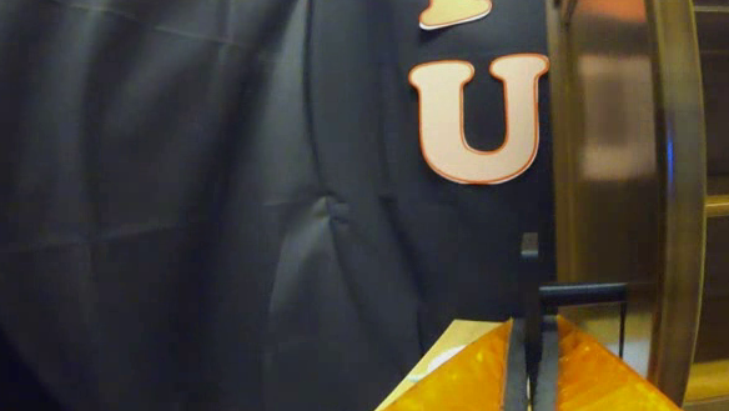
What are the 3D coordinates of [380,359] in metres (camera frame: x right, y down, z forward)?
(0.004, 0.498, 1.093)

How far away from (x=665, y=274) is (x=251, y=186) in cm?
91.3

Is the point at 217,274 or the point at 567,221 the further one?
the point at 217,274

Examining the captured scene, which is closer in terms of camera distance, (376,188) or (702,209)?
(702,209)

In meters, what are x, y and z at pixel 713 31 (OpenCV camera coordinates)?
(0.396, -0.231, 0.291)

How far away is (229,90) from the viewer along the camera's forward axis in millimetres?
853

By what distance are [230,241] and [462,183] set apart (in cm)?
56.1

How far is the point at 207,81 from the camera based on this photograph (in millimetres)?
798

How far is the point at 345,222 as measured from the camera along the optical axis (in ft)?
3.502

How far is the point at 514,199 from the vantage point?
0.847 metres

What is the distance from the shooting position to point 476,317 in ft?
3.403

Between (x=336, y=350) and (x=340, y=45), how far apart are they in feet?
2.966

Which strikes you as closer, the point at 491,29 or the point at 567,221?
the point at 567,221

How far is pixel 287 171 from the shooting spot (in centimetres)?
98.9

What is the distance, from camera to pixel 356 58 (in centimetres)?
100.8

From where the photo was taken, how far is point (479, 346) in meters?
0.119

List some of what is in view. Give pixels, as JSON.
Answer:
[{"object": "black handle", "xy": [583, 295]}]

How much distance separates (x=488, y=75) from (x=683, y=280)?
0.809 m
